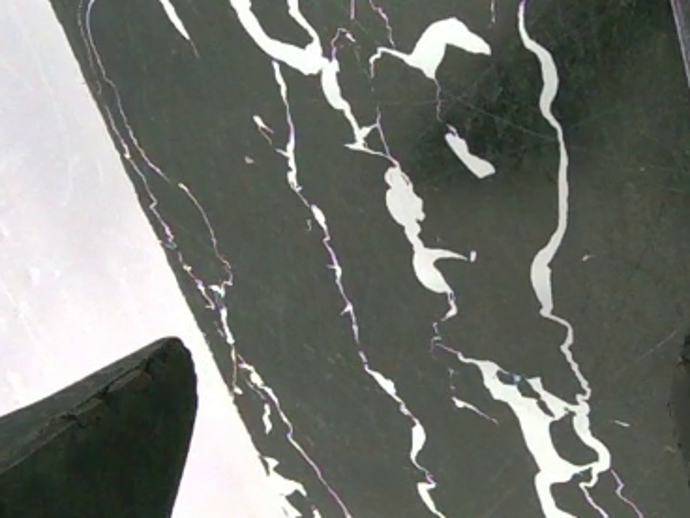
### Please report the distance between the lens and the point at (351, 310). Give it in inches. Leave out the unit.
7.4

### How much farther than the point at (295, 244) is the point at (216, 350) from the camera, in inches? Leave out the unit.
1.5

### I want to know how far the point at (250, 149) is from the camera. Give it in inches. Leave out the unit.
7.0

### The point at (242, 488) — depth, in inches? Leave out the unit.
10.1

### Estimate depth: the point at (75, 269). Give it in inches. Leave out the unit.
9.7

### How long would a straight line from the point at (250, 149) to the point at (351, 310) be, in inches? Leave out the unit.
1.7

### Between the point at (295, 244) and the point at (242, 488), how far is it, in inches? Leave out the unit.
4.1

